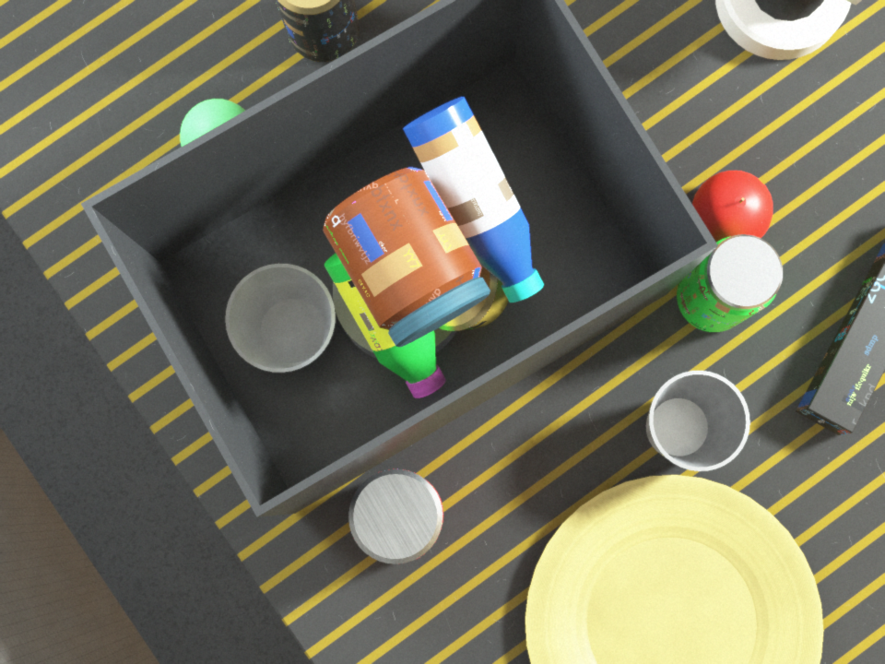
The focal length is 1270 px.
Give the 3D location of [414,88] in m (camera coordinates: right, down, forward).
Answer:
(-0.024, -0.206, 1.072)

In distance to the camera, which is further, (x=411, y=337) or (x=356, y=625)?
(x=356, y=625)

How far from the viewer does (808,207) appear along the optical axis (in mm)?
1136

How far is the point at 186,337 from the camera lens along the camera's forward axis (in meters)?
1.017

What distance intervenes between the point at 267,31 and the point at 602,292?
0.388 meters

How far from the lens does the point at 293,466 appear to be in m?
1.106

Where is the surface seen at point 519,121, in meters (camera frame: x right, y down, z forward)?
(0.070, -0.191, 1.145)

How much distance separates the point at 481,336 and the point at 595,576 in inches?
9.08

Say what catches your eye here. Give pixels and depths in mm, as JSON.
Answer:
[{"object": "cup", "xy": [280, 317], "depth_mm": 1119}]

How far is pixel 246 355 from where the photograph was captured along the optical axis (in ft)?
3.397

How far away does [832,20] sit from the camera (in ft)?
3.682

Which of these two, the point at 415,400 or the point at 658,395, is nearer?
the point at 658,395

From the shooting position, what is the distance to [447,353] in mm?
1118

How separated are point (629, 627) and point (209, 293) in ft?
1.535

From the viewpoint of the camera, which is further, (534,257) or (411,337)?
(534,257)

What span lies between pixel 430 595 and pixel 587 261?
324 mm

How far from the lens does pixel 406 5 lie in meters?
1.163

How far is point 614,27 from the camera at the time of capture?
1159 mm
